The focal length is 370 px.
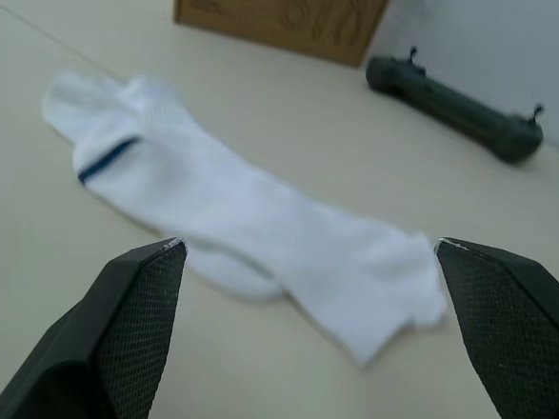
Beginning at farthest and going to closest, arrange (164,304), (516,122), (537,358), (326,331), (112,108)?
(516,122)
(112,108)
(326,331)
(164,304)
(537,358)

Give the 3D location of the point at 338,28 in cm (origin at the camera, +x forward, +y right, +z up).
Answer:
(49.2, 7.8, 24.1)

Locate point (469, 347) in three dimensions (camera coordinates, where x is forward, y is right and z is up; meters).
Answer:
(0.084, 0.043, -0.031)

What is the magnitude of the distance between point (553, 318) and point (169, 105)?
0.280 metres

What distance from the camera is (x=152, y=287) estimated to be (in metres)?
0.077

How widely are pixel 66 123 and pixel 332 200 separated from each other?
0.184 metres

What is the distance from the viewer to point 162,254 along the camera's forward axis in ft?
0.276

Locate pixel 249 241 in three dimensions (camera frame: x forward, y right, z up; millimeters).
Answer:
(201, -16, -17)

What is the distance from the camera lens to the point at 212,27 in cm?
46.9

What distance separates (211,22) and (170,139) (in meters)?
0.281

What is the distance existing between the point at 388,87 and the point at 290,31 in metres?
0.147

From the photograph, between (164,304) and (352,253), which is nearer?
(164,304)

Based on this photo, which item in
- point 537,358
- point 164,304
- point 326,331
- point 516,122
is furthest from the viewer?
point 516,122

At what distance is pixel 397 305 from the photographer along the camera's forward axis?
0.195 metres

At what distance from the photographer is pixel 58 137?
9.09 inches

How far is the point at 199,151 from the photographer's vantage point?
25.8 cm

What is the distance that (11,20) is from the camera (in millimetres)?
349

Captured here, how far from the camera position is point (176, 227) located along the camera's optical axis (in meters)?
0.197

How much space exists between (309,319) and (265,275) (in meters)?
0.030

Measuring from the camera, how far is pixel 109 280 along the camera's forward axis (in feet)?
0.225

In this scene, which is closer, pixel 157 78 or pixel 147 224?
pixel 147 224

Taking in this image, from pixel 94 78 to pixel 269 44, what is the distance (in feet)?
0.860

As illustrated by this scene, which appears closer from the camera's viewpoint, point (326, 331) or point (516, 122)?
point (326, 331)
